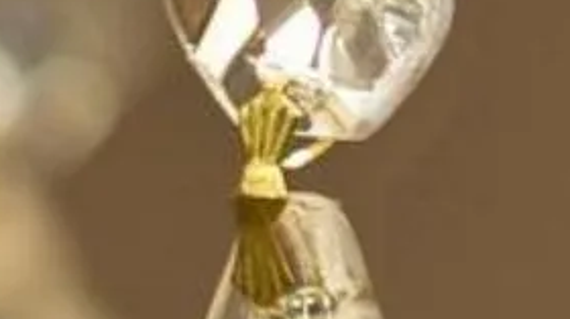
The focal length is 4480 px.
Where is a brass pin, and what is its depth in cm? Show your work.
Location: (265, 198)
Endpoints: (263, 309), (269, 86)
Size in the image = sqrt((269 - 263)**2 + (309 - 86)**2) = 223 px
True size ~ 1.1 cm
Distance from the camera = focal length * true size / size in the image = 4480 * 1.1 / 223 = 22.1 cm
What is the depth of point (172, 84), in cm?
24.3
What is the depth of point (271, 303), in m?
0.22
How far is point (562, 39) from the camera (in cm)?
25.2
